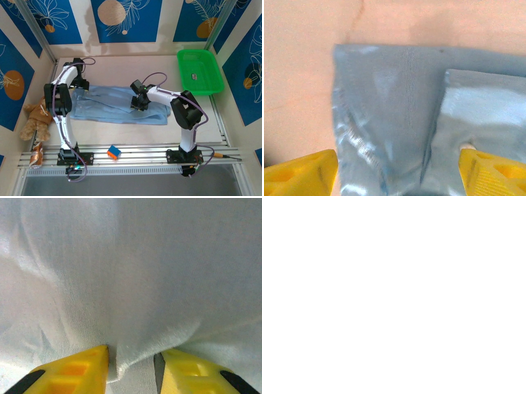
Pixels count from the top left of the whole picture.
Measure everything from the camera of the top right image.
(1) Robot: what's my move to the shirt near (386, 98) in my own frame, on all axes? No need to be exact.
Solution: Left: 8 mm, then up: 17 mm, then forward: 45 mm.
